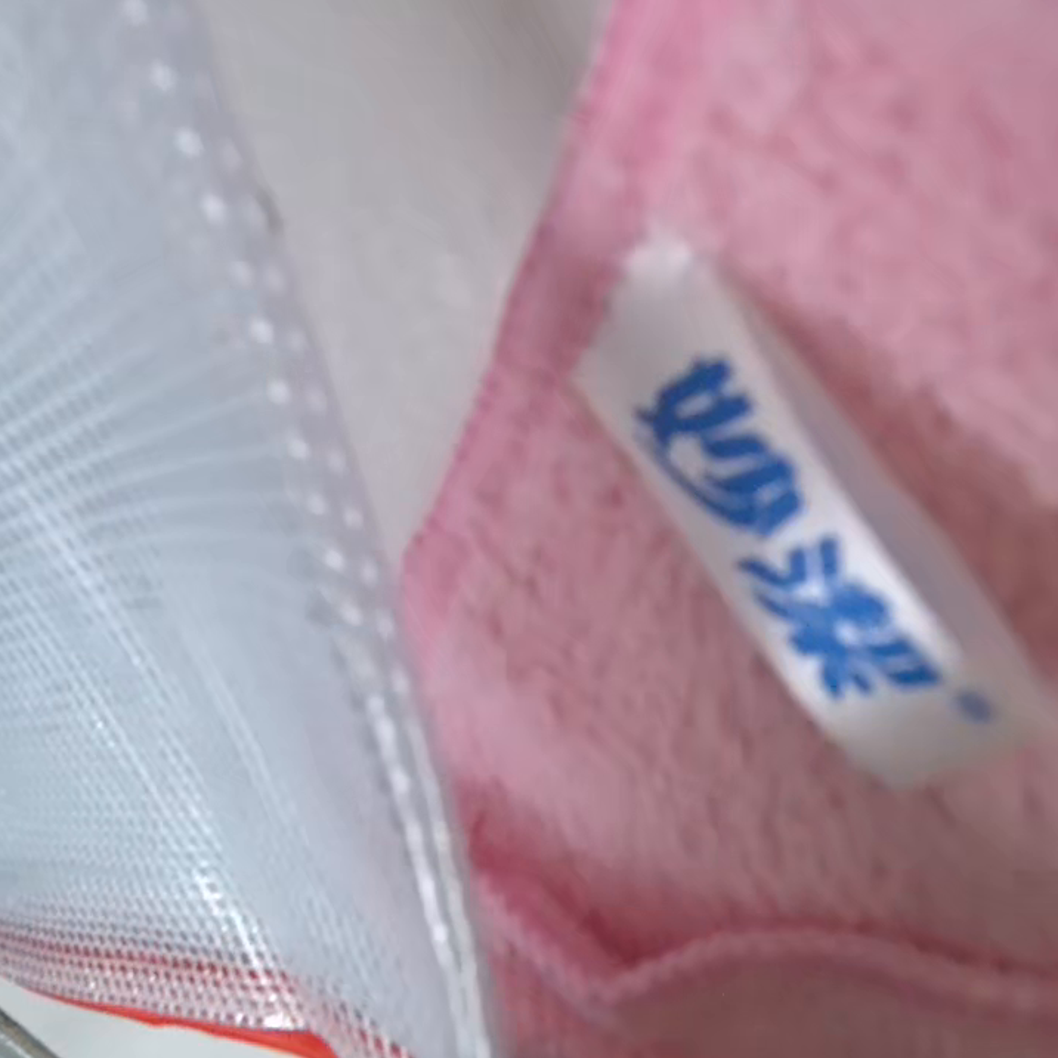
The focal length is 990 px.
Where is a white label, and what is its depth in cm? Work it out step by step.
Location: (843, 579)
Opposite edges: (712, 581), (875, 461)
Span in pixels = √((875 - 712)² + (581 - 461)²) = 202 px
Actual span ≈ 1.0 cm
Depth = focal length × actual span / span in pixels = 990 × 1.0 / 202 = 4.9 cm
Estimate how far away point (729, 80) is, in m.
0.042
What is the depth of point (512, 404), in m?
0.056
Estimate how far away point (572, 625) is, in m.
0.065
